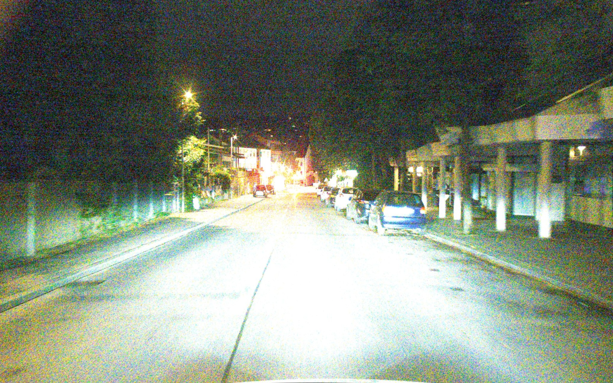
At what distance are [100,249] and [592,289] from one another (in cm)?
983

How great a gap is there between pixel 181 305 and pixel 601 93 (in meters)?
9.39

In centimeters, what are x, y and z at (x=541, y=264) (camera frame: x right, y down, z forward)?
(437, 138, 980)

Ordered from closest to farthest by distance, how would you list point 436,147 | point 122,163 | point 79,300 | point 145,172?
point 79,300 < point 122,163 < point 145,172 < point 436,147

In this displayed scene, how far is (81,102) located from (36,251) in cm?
536

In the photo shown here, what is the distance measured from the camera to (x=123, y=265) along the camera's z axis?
1016 centimetres

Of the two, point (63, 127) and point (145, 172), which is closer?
point (63, 127)

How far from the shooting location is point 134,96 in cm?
1501

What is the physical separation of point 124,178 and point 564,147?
16422mm

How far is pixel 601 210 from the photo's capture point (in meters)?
14.7

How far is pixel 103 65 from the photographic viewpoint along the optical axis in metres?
14.5

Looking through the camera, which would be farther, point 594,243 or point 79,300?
point 594,243

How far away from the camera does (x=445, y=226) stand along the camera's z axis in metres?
18.7

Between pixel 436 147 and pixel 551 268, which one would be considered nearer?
pixel 551 268

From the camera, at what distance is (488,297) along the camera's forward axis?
7.24 m

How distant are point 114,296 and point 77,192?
20.4 ft

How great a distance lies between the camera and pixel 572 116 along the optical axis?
1340 centimetres

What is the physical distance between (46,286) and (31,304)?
72 cm

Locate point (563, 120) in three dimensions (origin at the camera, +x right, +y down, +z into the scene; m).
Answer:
(6.63, -1.70, 13.53)

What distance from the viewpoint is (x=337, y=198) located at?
33.1 m

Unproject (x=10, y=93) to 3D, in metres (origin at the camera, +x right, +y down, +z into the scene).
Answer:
(-7.21, -2.17, 12.33)

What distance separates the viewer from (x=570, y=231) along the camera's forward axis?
15.3 meters

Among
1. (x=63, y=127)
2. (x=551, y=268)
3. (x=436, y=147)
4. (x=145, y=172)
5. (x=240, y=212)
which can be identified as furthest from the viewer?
(x=240, y=212)
